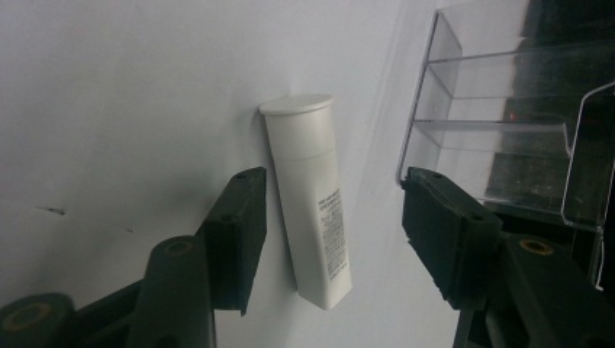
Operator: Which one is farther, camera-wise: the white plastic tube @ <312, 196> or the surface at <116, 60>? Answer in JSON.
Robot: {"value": "white plastic tube @ <312, 196>"}
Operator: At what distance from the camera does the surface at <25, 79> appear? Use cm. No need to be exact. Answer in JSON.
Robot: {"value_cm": 7}
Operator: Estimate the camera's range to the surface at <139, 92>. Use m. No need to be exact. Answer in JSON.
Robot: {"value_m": 0.09}
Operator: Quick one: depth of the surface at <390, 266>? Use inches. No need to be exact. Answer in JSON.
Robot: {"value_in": 8}
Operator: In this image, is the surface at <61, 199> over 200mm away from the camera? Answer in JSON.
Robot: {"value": false}
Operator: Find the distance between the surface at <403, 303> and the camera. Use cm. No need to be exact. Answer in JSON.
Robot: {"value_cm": 24}
